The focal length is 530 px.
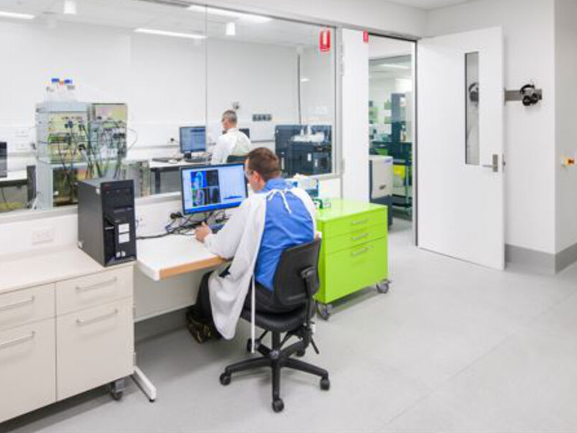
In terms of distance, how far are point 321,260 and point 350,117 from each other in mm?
1494

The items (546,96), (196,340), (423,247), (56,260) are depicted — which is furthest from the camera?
(423,247)

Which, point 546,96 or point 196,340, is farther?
point 546,96

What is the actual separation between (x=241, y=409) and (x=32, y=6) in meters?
4.09

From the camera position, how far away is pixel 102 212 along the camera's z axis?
2490 millimetres

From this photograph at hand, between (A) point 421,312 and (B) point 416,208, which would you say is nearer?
(A) point 421,312

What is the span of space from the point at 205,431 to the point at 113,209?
3.69 feet

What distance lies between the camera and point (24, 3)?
4512 millimetres

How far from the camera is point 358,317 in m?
3.70

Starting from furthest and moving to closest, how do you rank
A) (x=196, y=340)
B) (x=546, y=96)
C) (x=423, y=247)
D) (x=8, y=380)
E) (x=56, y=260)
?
(x=423, y=247) → (x=546, y=96) → (x=196, y=340) → (x=56, y=260) → (x=8, y=380)

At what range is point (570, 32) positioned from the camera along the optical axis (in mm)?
4724

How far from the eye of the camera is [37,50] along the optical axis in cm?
498

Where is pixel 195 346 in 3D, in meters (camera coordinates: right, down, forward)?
(-0.58, 0.80, 3.21)

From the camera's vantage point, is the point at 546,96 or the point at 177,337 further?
the point at 546,96

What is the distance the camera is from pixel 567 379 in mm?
2909

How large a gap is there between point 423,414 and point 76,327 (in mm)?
1676

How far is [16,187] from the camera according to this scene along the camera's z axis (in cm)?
294

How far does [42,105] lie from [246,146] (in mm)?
1982

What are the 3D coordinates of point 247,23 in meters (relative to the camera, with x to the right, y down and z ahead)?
(-0.38, -1.78, 4.84)

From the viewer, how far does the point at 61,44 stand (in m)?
5.13

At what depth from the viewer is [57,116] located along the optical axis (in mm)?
3075

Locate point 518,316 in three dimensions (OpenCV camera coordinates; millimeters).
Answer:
(1573, 687, 3768)

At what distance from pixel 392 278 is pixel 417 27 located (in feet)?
8.09
